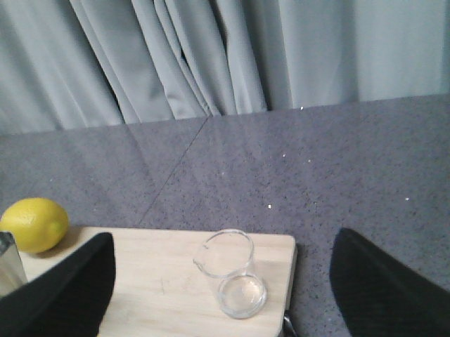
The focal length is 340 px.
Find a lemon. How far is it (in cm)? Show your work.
Location: (36, 221)
Endpoints: (15, 202), (55, 244)
Size in the image = √((55 − 15)² + (244 − 202)²) = 58 px
Physical size ≈ 7.1 cm
Distance from the camera = focal length × physical size ÷ size in the image = 340 × 7.1 ÷ 58 = 41.6 cm
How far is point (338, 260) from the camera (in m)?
0.10
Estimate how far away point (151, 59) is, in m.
0.68
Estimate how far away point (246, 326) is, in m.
0.29
